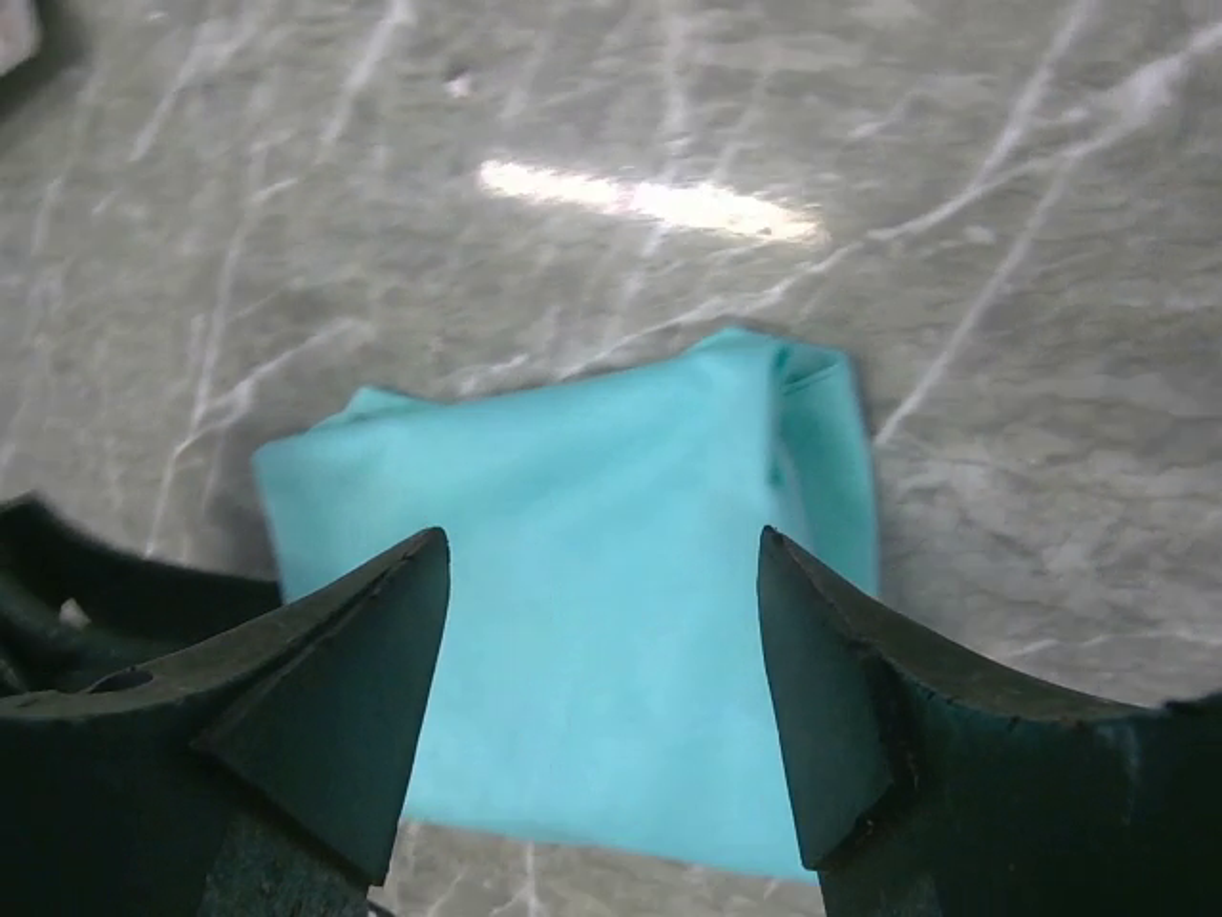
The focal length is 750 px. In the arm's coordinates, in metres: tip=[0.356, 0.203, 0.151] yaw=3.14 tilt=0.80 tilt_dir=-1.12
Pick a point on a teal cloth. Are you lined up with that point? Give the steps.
Teal cloth: pixel (600, 715)
Where the gripper would land, going straight down: (753, 456)
Offset right in the image ≈ -0.051 m
Offset up in the image ≈ -0.097 m
Image right, in the arm's axes = (cos(yaw), sin(yaw)) = (cos(3.14), sin(3.14)) = (-1.000, 0.002)
Image up, in the arm's axes = (-sin(yaw), cos(yaw)) = (-0.002, -1.000)
Move = offset right × image right + offset up × image up = -0.051 × (-1.000, 0.002) + (-0.097) × (-0.002, -1.000) = (0.051, 0.097) m
New position = tip + move = (0.356, 0.203) + (0.051, 0.097) = (0.407, 0.300) m
Distance to move = √(0.051² + 0.097²) = 0.110 m
Lined up (within 0.02 m)? 0.110 ≥ 0.02, so no
